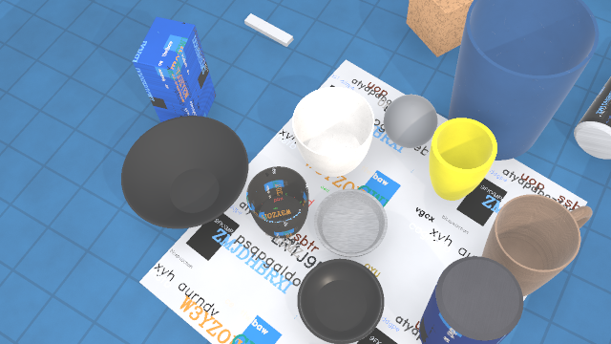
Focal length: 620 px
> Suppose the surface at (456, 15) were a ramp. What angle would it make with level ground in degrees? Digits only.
90
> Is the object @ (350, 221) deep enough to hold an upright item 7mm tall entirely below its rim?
Yes.
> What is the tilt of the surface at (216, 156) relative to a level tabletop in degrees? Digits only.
49
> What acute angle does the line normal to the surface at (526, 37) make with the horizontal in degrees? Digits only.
3
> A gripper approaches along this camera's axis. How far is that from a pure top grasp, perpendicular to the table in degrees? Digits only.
28
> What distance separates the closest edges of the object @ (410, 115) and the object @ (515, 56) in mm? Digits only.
17
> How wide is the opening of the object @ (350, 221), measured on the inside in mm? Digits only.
68
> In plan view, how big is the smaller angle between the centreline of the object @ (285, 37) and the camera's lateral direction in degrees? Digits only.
36
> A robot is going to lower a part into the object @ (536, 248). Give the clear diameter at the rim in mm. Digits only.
68
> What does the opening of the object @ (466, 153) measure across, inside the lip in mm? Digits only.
52
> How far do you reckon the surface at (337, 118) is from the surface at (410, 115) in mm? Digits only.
85
